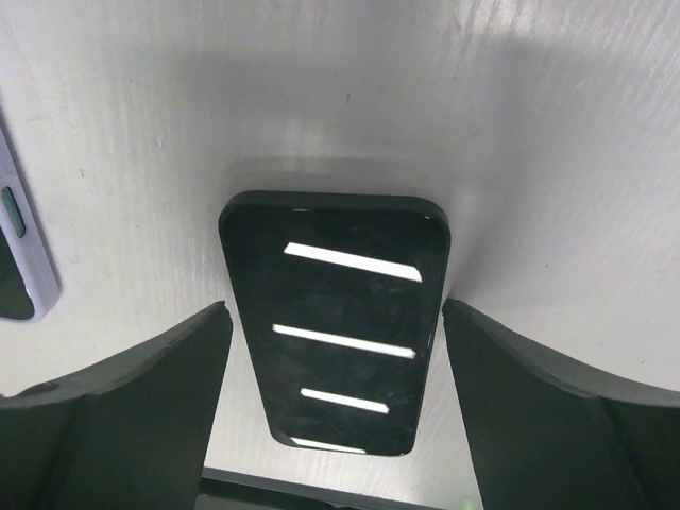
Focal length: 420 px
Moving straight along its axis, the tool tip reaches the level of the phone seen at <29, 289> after 7mm.
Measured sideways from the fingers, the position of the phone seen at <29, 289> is 115mm left.
